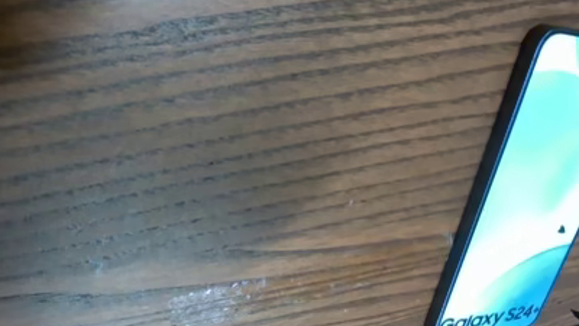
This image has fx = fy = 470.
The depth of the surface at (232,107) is 150 mm.
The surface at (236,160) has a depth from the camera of 158 mm.
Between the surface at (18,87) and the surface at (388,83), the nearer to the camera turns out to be the surface at (18,87).
